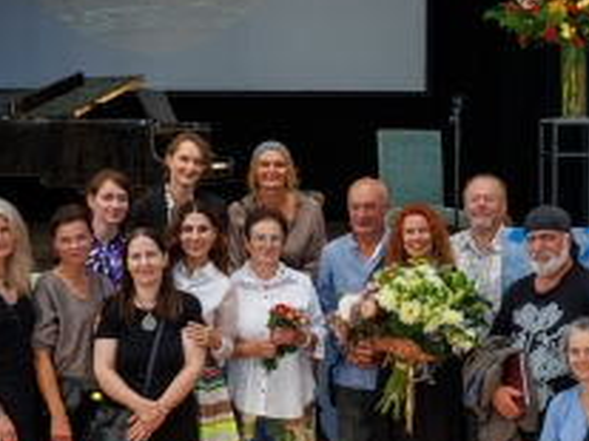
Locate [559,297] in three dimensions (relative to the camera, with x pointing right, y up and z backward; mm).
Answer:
(972, -281, -5393)

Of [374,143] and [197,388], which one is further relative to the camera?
[374,143]

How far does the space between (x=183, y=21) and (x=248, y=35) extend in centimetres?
58

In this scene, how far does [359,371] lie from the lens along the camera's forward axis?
5.73 metres

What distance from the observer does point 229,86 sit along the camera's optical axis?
12.3 metres

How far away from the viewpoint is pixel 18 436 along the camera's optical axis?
17.8ft

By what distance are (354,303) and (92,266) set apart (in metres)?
1.02

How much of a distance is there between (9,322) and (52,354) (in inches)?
8.9

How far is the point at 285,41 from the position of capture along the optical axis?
12350 millimetres

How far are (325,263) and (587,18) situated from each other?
13.5ft

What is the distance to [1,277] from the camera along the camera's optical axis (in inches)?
214

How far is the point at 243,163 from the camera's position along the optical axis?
12.7 metres

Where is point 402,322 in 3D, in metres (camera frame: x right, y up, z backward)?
(0.39, -0.37, -5.34)

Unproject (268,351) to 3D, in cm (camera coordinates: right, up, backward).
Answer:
(-10, -49, -557)

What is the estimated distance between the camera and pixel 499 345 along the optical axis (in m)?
5.49

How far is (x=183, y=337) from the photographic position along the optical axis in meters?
5.47

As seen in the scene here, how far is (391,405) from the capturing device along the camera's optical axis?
18.5 ft

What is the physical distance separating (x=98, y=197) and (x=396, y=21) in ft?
23.7

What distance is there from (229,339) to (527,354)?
1122 millimetres
